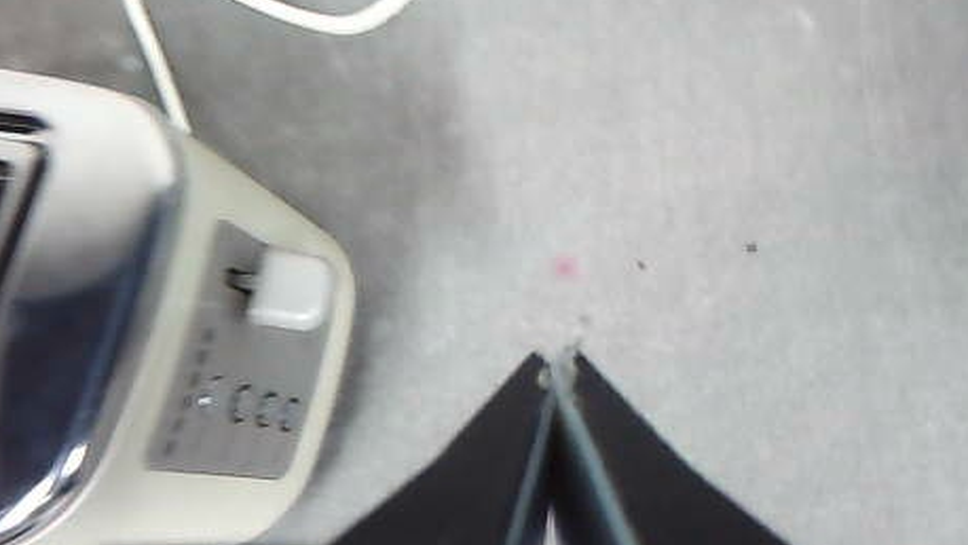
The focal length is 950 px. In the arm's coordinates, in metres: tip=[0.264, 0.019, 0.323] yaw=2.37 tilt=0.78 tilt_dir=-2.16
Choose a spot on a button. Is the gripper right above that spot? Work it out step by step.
Button: pixel (284, 292)
Spot straight below the gripper: (683, 514)
Gap right in the image ≈ -0.122 m
Gap up in the image ≈ 0.060 m
Image right, in the arm's axes = (cos(yaw), sin(yaw)) = (cos(2.37), sin(2.37)) = (-0.717, 0.697)
Image up, in the arm's axes = (-sin(yaw), cos(yaw)) = (-0.697, -0.717)
Move = gap right × image right + gap up × image up = -0.122 × (-0.717, 0.697) + 0.060 × (-0.697, -0.717) = (0.046, -0.128) m
Goal = tip + move = (0.264, 0.019) + (0.046, -0.128) = (0.310, -0.109) m
Distance to move = √(0.046² + (-0.128)²) = 0.136 m
Lined up (within 0.02 m)? 0.136 ≥ 0.02, so no
